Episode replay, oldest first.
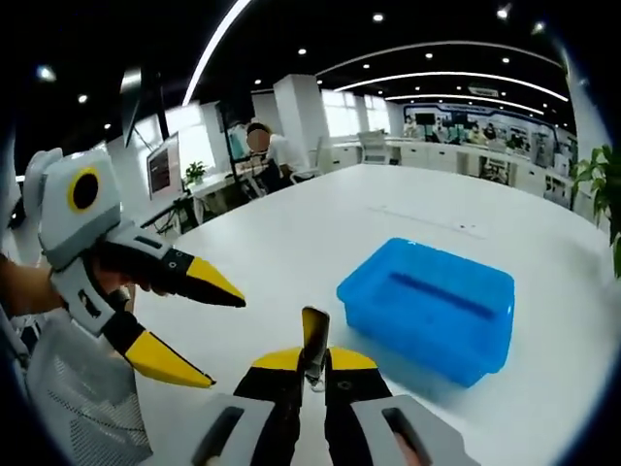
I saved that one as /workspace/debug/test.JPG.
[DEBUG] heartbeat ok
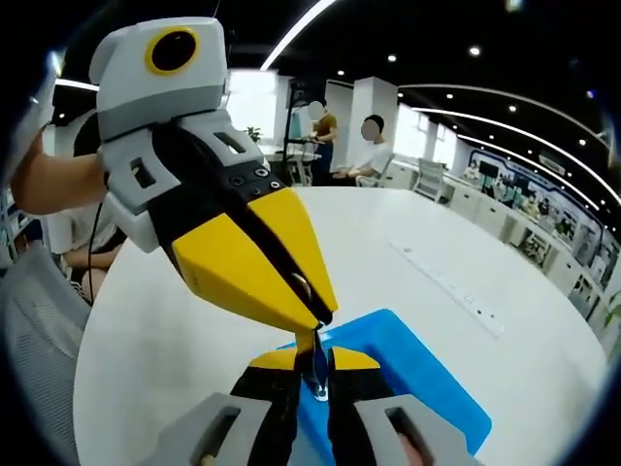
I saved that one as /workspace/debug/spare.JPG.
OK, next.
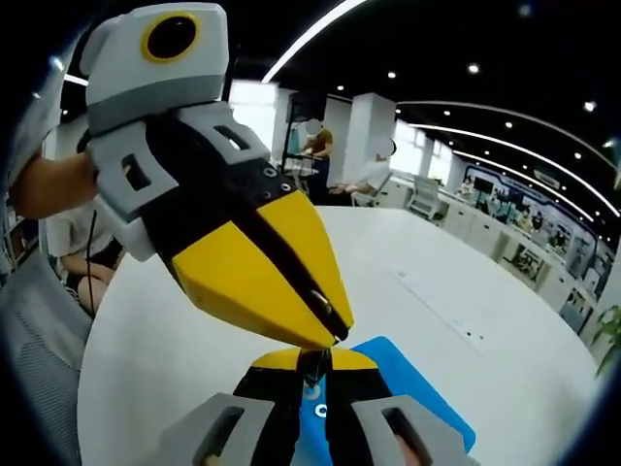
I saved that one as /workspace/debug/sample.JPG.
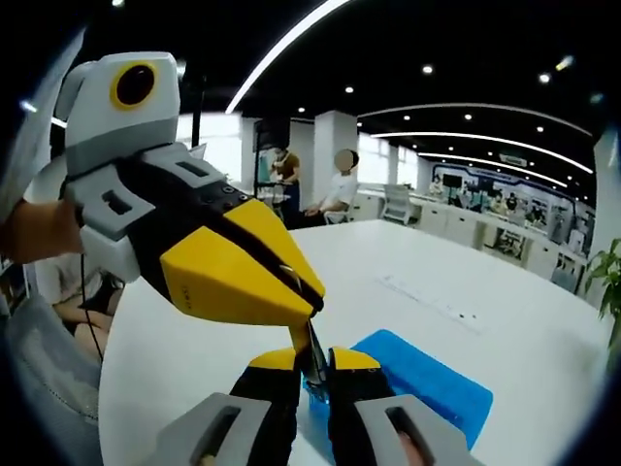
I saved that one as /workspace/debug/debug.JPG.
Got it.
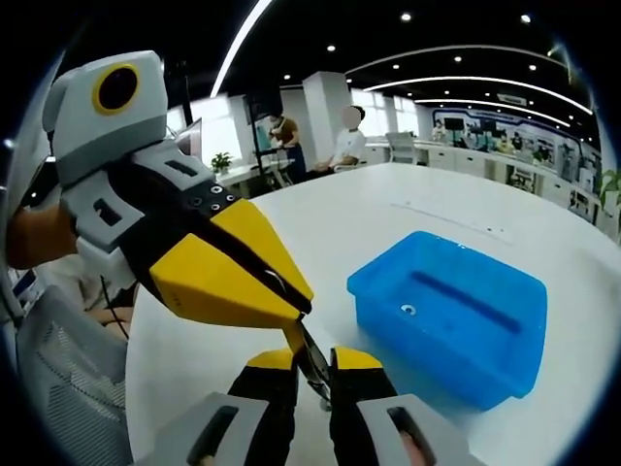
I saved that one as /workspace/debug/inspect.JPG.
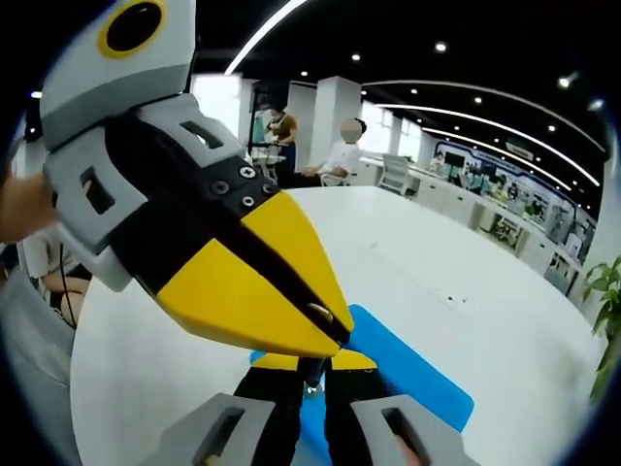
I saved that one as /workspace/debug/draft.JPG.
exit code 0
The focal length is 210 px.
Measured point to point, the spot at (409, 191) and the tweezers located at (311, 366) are 2.81 m apart.
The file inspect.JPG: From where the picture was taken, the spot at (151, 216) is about 0.06 m away.
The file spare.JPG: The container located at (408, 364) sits 0.16 m from the camera.
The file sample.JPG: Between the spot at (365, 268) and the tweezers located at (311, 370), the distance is 0.36 m.
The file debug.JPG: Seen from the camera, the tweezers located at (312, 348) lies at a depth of 0.08 m.
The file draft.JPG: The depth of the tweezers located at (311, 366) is 0.08 m.
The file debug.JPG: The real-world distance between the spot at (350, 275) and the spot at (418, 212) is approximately 2.52 m.
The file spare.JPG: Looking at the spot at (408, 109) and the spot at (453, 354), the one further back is the spot at (408, 109).
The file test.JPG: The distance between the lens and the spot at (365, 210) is 0.49 m.
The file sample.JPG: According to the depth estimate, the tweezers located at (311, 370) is 0.09 m from the camera.
